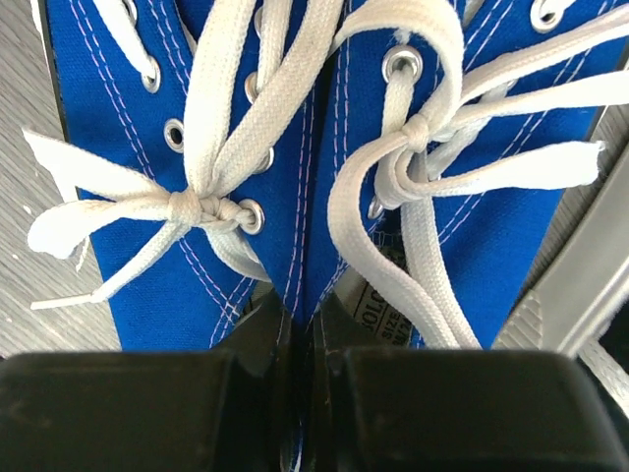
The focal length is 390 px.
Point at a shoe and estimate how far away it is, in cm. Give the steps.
Location: (470, 130)
Edges: (320, 151), (591, 181)
Span in pixels = √((591 - 320)² + (181 - 151)²) = 273 px
Physical span ≈ 7.0 cm
Distance = focal length · physical span / span in pixels = 390 · 7.0 / 273 = 10.0 cm
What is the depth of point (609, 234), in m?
0.145
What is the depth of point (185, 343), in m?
0.134
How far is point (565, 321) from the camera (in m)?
0.149
